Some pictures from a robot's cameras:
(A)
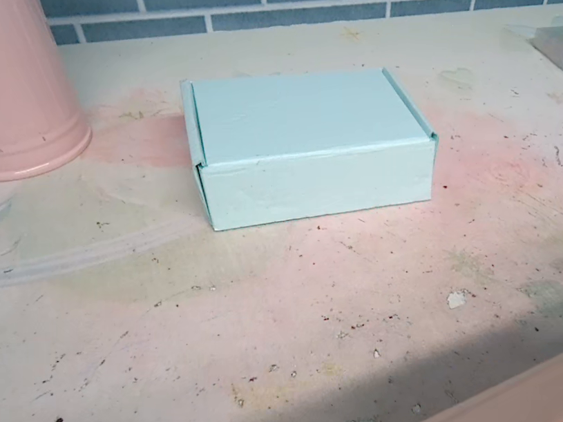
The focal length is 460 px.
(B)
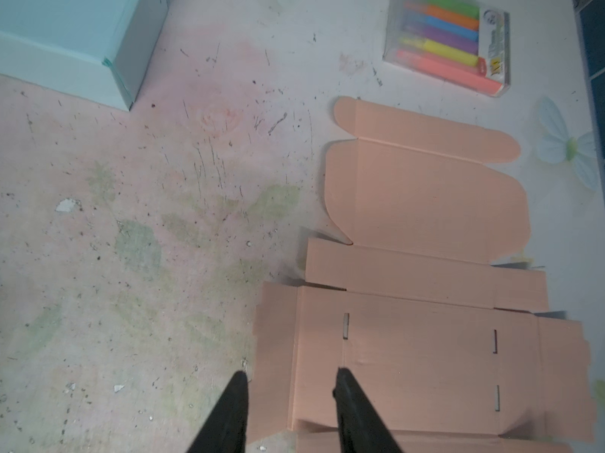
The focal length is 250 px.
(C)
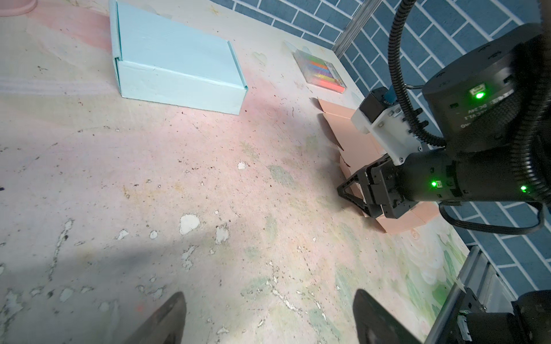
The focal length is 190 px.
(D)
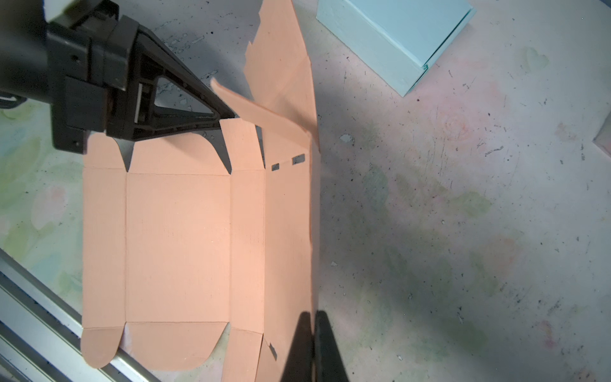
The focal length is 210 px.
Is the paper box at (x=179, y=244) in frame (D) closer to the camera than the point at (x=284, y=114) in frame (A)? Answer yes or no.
yes
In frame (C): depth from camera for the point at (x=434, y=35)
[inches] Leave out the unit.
21.0
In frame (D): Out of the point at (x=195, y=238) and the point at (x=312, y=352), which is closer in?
point at (x=312, y=352)
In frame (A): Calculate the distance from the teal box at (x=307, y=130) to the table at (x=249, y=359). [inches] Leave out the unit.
5.8
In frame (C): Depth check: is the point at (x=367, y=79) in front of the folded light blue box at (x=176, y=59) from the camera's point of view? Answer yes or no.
no
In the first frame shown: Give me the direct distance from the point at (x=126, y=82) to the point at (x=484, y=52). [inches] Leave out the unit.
14.2
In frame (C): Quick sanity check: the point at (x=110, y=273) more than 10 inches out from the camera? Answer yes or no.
no
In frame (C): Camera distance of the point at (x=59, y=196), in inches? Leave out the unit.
6.3
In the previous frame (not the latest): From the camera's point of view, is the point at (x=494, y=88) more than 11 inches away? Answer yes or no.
no
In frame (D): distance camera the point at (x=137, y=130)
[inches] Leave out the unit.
6.3
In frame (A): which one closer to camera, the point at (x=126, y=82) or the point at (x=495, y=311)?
point at (x=495, y=311)
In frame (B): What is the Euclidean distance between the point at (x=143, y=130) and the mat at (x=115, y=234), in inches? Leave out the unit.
3.5
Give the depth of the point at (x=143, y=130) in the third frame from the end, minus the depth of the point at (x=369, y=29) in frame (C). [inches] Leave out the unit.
-17.5
